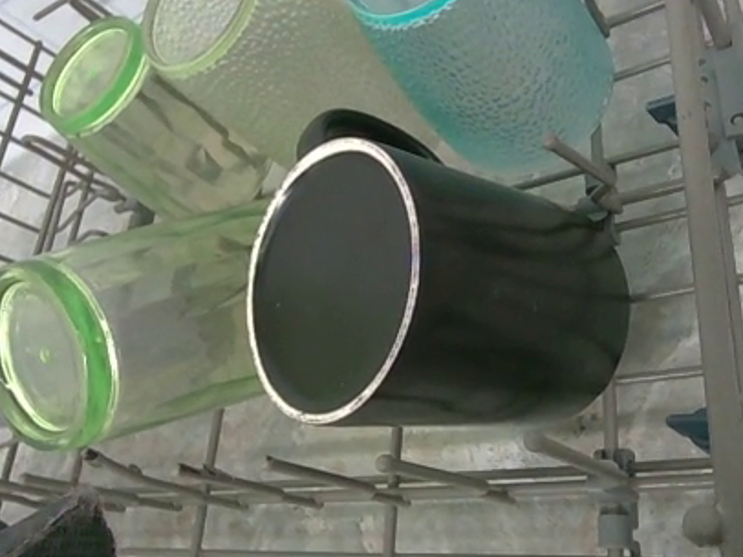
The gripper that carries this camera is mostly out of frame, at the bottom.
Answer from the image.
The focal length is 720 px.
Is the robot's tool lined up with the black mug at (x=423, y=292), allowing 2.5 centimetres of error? yes
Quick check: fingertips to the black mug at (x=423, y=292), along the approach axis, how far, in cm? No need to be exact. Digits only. 8
